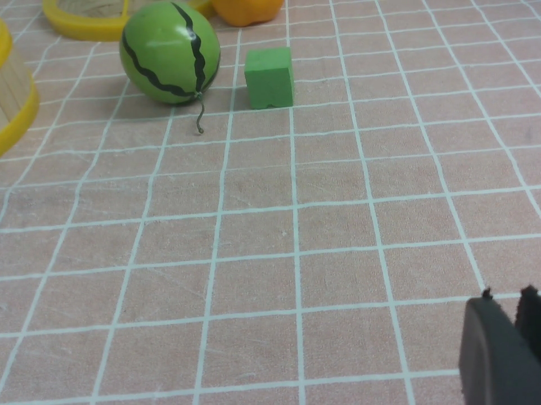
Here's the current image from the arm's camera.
Estimate depth: pixel (x=168, y=69). Tell me briefly.
Somewhere near 396 mm.
Depth check: which is nearer the camera, pixel (x=509, y=239) or pixel (x=162, y=63)? Answer in a sentence.
It looks like pixel (x=509, y=239) is nearer.
What's the depth to pixel (x=466, y=230)? Answer in a sentence.
The camera is 300 mm from pixel (x=466, y=230).
Work out how far pixel (x=509, y=239) is from pixel (x=162, y=63). Tell me briefly.
Close to 273 mm.
Pixel (x=492, y=260) further away than pixel (x=16, y=183)?
No.
How far from the camera would you say pixel (x=424, y=167) is? Answer in a sentence.
I'd estimate 347 mm.
Length of the straight line joining pixel (x=168, y=69) and pixel (x=466, y=230)? Answer in a sentence.
It comes to 246 mm.
